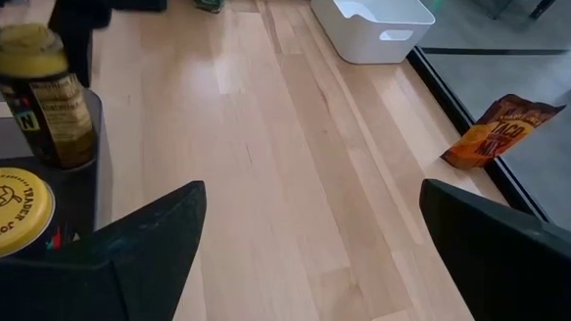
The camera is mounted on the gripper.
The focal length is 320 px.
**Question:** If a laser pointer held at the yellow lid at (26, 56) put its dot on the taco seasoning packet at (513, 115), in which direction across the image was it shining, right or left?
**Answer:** right

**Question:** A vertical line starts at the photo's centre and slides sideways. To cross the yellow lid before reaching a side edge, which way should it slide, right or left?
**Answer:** left

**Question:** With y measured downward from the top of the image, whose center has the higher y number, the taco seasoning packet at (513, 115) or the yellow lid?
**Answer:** the taco seasoning packet

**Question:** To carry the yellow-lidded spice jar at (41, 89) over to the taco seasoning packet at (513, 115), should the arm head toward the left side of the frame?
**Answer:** no

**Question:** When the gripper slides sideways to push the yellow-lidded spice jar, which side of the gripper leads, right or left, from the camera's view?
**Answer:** left

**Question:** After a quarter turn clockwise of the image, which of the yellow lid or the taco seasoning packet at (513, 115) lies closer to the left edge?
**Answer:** the taco seasoning packet

